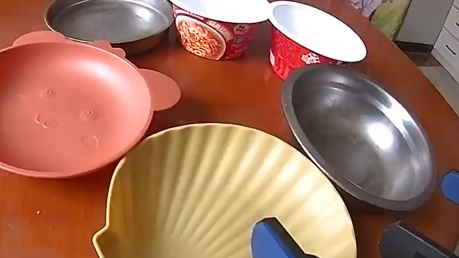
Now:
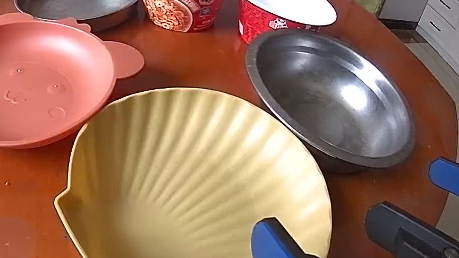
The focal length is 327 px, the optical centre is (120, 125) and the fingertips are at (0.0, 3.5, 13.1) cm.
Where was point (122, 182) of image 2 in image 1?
[157, 220]
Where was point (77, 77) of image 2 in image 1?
[111, 105]
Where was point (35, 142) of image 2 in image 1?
[70, 175]
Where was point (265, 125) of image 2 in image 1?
[297, 164]
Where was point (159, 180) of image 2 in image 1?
[193, 217]
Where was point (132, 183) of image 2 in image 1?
[166, 221]
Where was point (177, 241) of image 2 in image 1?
out of view
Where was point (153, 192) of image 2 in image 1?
[187, 230]
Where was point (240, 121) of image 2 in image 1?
[273, 159]
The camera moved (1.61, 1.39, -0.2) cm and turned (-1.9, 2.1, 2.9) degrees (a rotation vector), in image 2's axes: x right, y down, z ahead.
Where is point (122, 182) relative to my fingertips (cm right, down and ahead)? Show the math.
Same point in image 1: (157, 220)
Lens distortion: small
Without the rotation = (157, 220) rotated by (1.9, -2.1, -2.9) degrees = (149, 206)
Disparity in x = 149 - 122 = 27 px
Pixels from centre = 149 - 120 = 29 px
Depth = (focal length · move right - pixels from centre · move ahead) / disparity = (327 · 1.61 - 29 · (-0.2)) / 27 = (526.47 - (-5.8)) / 27 = 532.27 / 27 = 19.7 cm
Right of the camera = (x - centre x) · depth / focal length = (122 - 120) · 19.7 / 327 = 0.1 cm
Down from the camera = (y - centre y) · depth / focal length = (182 - 125) · 19.7 / 327 = 3.4 cm
From the fingertips = (right, down, depth) - fingertips = (0.1, 3.4, 19.7) - (0.0, 3.5, 13.1) = (0.1, -0.1, 6.6) cm
Would closing now pinch that exact spot? no
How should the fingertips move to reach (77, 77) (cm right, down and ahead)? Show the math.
Same point in image 1: (111, 105)
Lens distortion: small
Without the rotation = (111, 105) rotated by (1.9, -2.1, -2.9) degrees = (98, 95)
Disparity in x = 98 - 77 = 21 px
Pixels from centre = 98 - 120 = -22 px
Depth = (focal length · move right - pixels from centre · move ahead) / disparity = (327 · 1.61 - (-22) · (-0.2)) / 21 = (526.47 - 4.4) / 21 = 522.07 / 21 = 24.9 cm
Right of the camera = (x - centre x) · depth / focal length = (77 - 120) · 24.9 / 327 = -3.3 cm
Down from the camera = (y - centre y) · depth / focal length = (77 - 125) · 24.9 / 327 = -3.7 cm
From the fingertips = (right, down, depth) - fingertips = (-3.3, -3.7, 24.9) - (0.0, 3.5, 13.1) = (-3.3, -7.2, 11.8) cm
Would closing now pinch that exact spot? no
